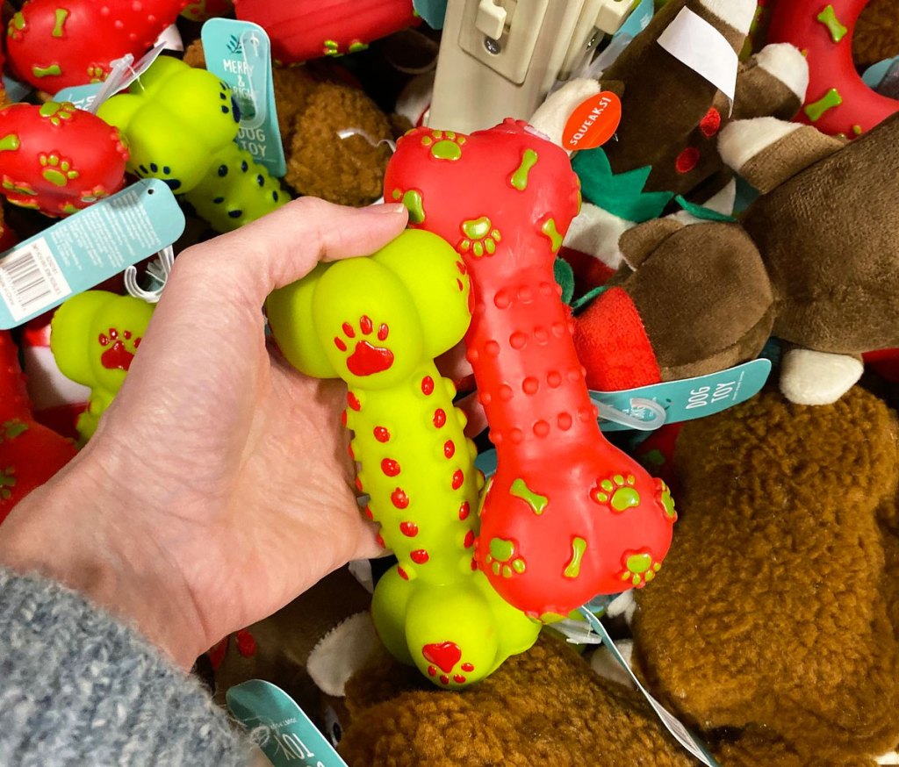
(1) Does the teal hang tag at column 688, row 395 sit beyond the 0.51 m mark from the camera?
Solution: No
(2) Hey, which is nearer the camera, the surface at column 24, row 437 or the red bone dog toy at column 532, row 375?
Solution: The red bone dog toy at column 532, row 375
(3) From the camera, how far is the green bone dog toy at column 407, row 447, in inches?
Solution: 13.7 in
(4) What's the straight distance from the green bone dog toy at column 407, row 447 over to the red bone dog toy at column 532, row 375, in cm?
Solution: 4.6 cm
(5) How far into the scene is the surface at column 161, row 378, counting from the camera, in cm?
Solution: 32.4 cm
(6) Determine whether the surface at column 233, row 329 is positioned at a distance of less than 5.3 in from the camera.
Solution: No
